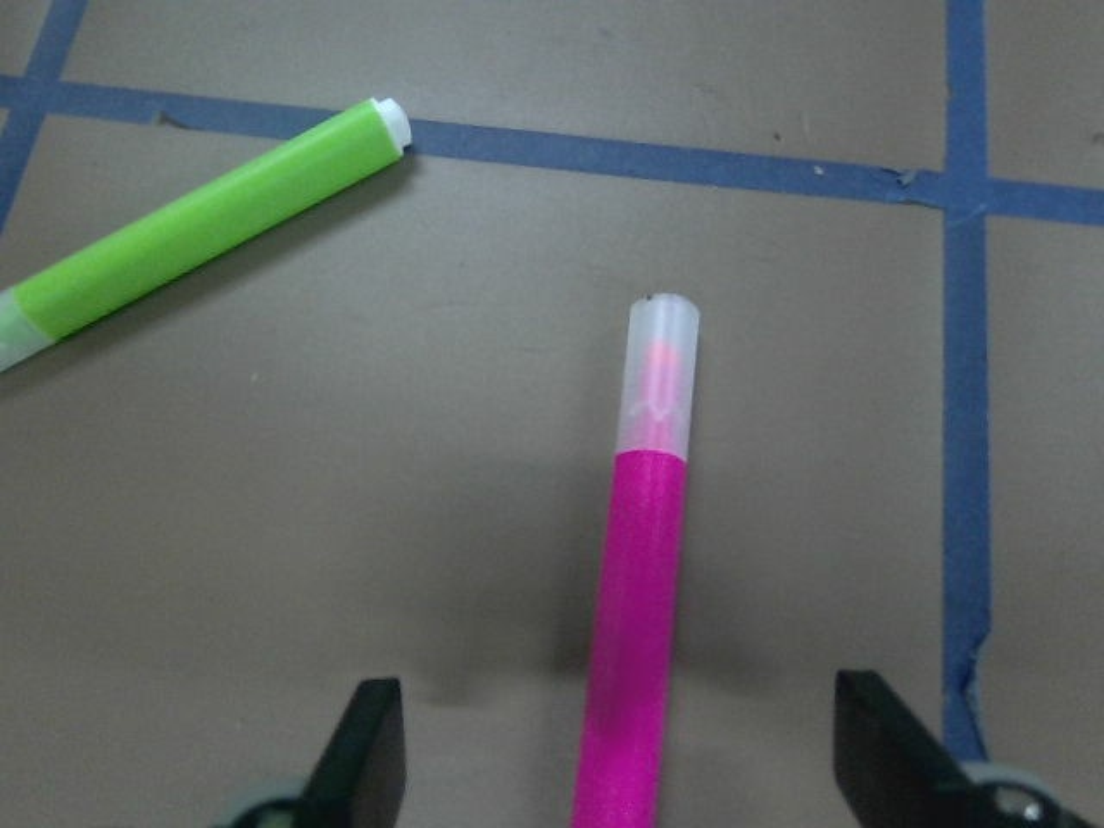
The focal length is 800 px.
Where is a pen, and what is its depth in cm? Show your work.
Location: (125, 266)
Edges: (180, 199), (211, 258)
Size in pixels = sqrt((211 - 180)^2 + (258 - 199)^2) = 67 px
Actual size: about 1.5 cm
Depth = focal length * actual size / size in pixels = 800 * 1.5 / 67 = 17.9 cm
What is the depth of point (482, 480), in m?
0.180
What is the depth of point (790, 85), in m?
0.205
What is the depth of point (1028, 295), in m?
0.186
